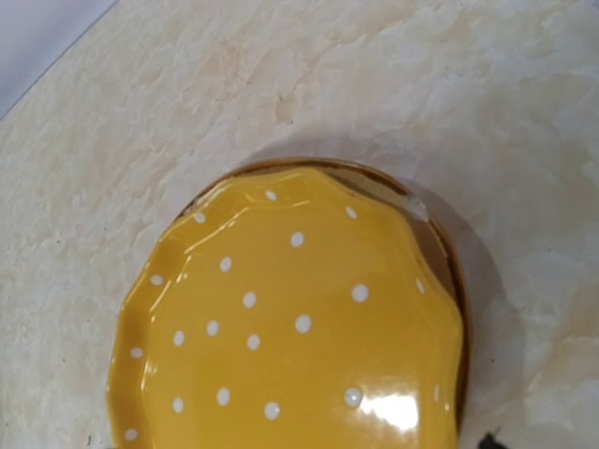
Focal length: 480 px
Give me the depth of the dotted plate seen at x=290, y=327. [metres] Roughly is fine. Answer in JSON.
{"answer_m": 0.22}
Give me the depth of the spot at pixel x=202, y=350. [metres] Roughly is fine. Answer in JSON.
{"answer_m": 0.24}
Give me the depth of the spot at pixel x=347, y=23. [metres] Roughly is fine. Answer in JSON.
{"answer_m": 0.28}
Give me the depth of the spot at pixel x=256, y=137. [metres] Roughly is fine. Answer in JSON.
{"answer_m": 0.29}
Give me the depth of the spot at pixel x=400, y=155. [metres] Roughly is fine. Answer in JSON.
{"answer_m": 0.24}
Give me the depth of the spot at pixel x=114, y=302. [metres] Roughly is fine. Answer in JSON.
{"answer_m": 0.33}
